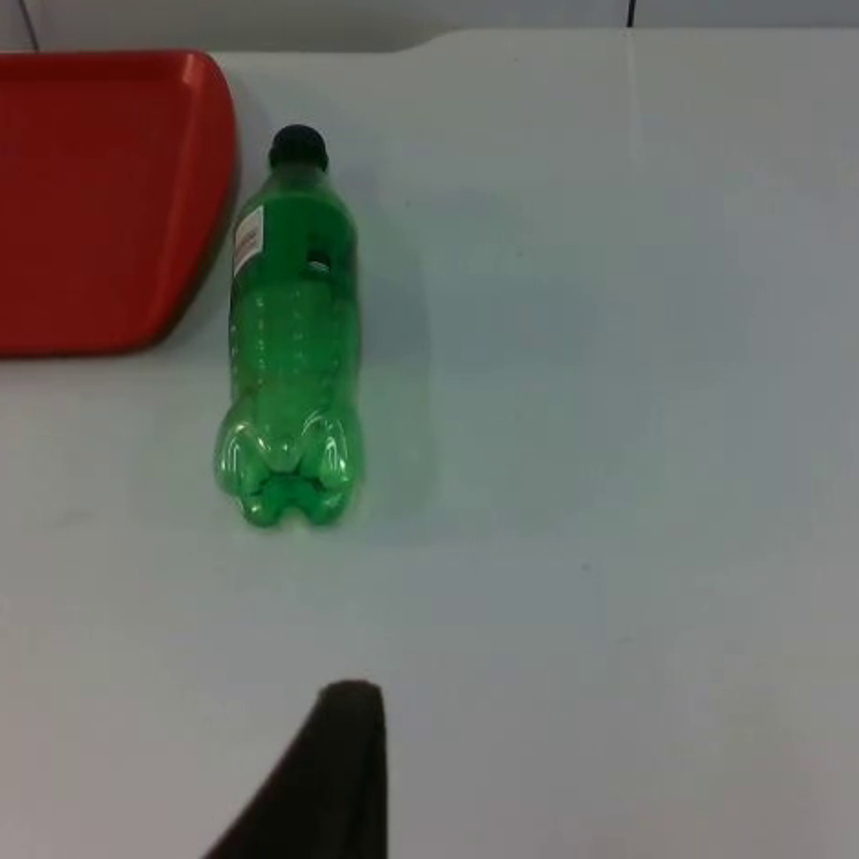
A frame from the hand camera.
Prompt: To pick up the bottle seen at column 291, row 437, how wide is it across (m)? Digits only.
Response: 0.058

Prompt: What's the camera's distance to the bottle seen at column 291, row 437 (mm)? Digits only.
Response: 450

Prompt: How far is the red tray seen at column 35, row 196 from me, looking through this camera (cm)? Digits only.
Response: 62.4

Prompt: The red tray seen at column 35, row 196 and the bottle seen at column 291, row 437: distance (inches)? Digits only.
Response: 10.8

